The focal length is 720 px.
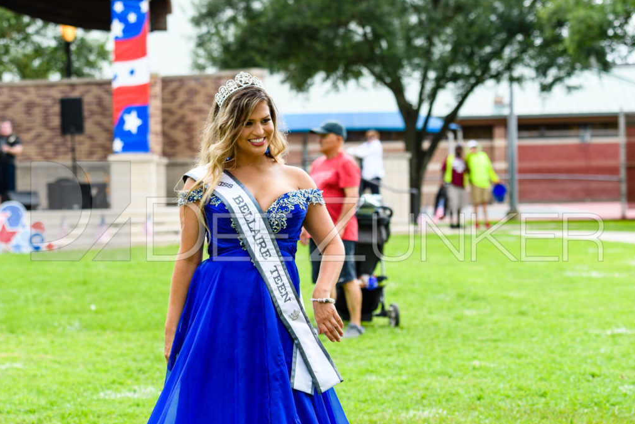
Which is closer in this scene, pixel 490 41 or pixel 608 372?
pixel 608 372

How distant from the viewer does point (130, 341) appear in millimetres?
6815

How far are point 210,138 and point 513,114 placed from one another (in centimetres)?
2304

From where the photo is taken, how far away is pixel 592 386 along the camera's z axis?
203 inches

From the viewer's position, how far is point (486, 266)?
12.0m

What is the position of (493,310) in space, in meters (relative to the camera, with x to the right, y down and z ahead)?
(2.00, 1.12, 8.22)

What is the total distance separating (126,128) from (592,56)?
12.6 meters

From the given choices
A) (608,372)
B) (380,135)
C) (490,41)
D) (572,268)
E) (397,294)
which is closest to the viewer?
(608,372)

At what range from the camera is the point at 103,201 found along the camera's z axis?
18.6 meters

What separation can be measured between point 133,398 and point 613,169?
40266mm

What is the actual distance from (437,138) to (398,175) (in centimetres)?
467

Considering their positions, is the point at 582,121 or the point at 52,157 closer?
the point at 52,157

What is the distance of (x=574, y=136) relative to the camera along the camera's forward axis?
40.9m

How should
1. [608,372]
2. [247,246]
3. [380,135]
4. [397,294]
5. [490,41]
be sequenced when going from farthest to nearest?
[380,135], [490,41], [397,294], [608,372], [247,246]

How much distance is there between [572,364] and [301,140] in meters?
33.8

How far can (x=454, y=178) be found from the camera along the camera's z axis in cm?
1875

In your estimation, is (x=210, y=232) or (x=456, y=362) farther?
(x=456, y=362)

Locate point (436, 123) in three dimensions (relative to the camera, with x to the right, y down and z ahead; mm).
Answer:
(5954, -4434, 36117)

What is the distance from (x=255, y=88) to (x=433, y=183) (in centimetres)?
3732

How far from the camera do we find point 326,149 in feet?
22.6

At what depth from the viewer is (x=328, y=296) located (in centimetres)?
317

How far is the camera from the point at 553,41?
21.2 meters

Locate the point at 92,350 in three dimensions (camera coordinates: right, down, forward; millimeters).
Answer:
(-2002, 1235, 6432)
